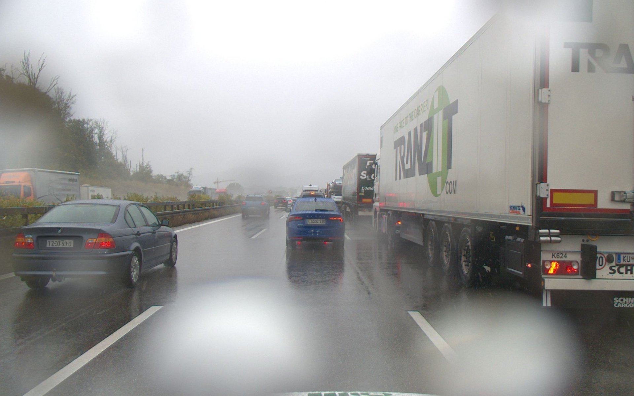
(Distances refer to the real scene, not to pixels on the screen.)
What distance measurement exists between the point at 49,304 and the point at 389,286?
976 inches

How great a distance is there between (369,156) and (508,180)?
25012 mm

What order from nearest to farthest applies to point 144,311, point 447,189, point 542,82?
point 542,82, point 144,311, point 447,189

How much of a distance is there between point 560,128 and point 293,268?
994cm

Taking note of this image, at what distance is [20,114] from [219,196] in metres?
33.4

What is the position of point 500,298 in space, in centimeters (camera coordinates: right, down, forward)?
(205, 114, 614)

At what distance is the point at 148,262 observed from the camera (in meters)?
7.86

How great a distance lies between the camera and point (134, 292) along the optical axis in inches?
312

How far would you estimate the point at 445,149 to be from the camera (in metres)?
10.5

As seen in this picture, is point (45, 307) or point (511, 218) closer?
point (511, 218)

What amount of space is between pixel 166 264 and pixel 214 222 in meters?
20.4

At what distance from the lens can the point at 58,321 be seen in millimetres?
7441

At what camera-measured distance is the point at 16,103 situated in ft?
35.7

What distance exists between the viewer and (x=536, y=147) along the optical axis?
5.91 m

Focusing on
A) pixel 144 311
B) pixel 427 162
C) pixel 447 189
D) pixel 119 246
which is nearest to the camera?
pixel 144 311

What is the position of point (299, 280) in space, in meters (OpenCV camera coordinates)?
(-0.62, 2.30, 14.89)

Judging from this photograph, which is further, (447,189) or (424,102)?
(424,102)

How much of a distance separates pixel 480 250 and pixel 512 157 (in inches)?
43.6

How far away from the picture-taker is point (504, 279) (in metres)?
6.12

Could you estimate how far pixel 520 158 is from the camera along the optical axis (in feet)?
20.6

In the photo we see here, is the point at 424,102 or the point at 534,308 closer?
the point at 534,308

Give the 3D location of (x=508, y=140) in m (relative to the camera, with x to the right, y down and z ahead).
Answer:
(2.16, -0.60, 6.17)

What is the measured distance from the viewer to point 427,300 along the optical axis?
6165 mm
